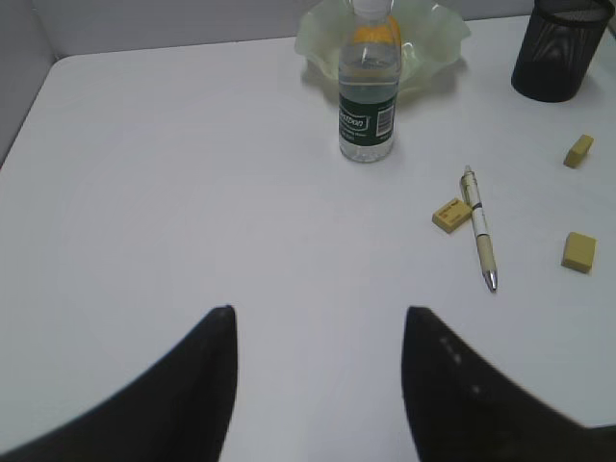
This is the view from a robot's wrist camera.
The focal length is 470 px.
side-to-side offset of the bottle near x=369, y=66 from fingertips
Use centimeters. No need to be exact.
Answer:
5 cm to the right
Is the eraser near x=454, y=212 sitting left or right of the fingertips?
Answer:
right
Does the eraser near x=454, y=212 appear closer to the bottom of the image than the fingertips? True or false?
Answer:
false
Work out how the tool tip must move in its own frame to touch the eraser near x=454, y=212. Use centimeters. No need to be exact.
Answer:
13 cm to the right / 8 cm down / 31 cm forward
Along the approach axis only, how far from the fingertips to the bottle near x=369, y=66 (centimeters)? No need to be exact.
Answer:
35 cm
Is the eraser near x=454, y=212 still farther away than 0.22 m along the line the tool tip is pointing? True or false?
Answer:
true
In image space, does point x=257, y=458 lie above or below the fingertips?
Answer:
below
